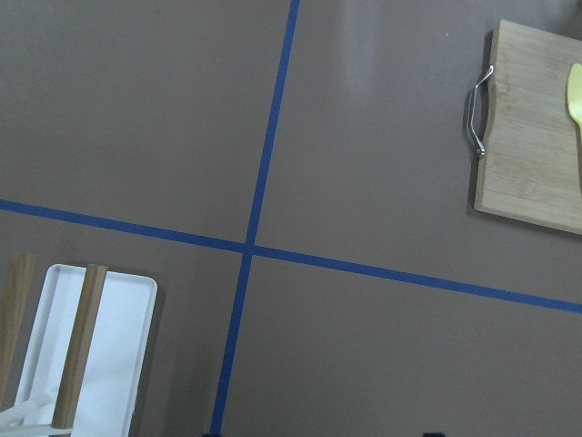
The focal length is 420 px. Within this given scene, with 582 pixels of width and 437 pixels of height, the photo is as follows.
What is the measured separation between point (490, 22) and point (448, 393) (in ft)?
1.453

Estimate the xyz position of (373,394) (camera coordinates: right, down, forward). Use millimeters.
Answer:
(82, 174, 425)

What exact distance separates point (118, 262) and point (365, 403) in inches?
11.23

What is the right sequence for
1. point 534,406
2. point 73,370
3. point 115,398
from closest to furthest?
point 73,370
point 115,398
point 534,406

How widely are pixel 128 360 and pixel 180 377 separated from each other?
52 millimetres

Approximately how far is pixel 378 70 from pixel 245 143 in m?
0.181

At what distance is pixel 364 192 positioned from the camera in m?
0.466

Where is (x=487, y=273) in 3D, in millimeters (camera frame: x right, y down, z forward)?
(214, 57, 461)

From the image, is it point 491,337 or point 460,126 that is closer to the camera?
point 491,337

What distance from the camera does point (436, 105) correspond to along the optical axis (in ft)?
1.626

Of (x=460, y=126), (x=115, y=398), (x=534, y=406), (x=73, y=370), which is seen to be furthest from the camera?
(x=460, y=126)

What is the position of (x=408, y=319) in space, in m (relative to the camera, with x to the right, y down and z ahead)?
(0.123, 0.103, 0.443)

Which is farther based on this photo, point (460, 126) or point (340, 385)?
point (460, 126)

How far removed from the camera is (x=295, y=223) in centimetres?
45.3

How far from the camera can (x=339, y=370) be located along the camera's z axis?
0.427 metres

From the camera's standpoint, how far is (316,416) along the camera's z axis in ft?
1.365

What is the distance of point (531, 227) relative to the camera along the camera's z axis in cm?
47.6

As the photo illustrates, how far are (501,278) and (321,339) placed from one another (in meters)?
0.209

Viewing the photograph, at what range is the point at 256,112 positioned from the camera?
473mm

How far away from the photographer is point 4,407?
0.392m

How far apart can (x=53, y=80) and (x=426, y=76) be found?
16.58 inches

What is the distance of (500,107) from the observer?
486 millimetres

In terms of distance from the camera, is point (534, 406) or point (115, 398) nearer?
point (115, 398)
